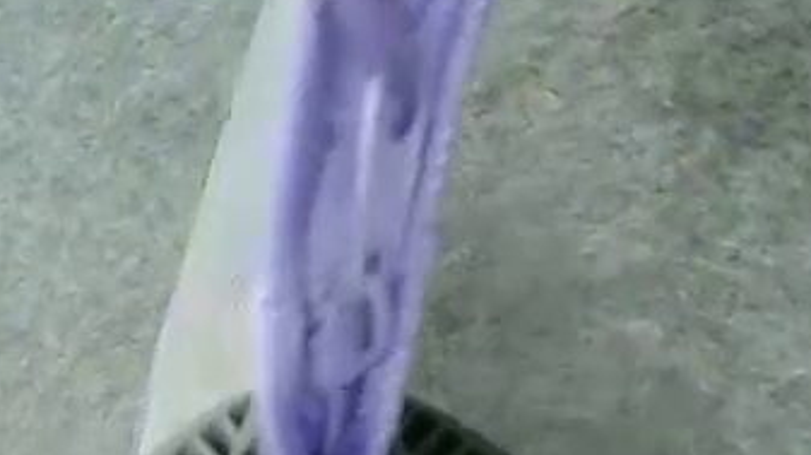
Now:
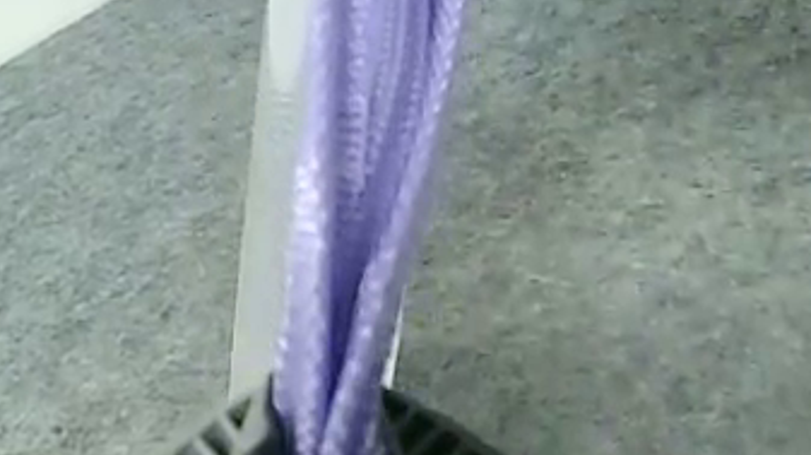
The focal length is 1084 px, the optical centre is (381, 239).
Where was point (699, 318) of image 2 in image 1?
[450, 235]
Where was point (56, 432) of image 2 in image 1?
out of view
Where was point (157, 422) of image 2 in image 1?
out of view
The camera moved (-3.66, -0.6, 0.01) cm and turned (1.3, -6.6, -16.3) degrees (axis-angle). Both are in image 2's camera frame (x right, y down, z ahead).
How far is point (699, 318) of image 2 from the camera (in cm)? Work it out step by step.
Same point in image 1: (450, 235)
Lens distortion: small
Without the rotation = (450, 235) rotated by (-1.3, 6.6, 16.3) degrees = (570, 297)
Parallax in x = 570 - 699 = -129 px
Pixels from centre = 570 - 381 = 189 px
Depth = (focal length · move right - pixels from centre · move ahead) / parallax = (1084 · (-3.66) - 189 · 0.01) / (-129) = (-3967.44 - 1.89) / (-129) = -3969.33 / (-129) = 30.8 cm
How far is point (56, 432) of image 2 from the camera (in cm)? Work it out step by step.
Same point in image 1: out of view, so can't triangulate
Depth by eye ≈ 33.8 cm
